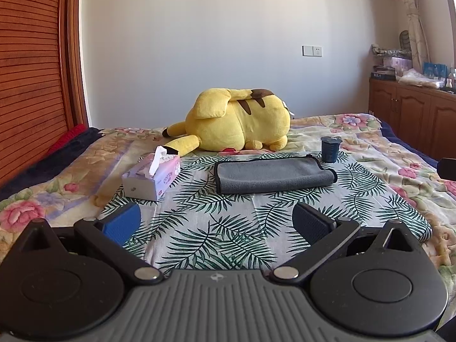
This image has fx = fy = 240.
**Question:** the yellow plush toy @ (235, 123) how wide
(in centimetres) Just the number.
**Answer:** 21.3

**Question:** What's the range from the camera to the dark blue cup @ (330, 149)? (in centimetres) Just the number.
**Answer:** 61.5

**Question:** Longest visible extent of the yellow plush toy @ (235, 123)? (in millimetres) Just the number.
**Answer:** 367

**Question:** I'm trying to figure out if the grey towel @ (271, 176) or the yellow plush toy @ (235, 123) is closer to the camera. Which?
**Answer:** grey towel

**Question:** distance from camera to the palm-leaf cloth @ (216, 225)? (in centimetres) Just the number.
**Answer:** 39.8

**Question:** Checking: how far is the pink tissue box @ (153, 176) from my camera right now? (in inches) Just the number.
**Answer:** 18.6

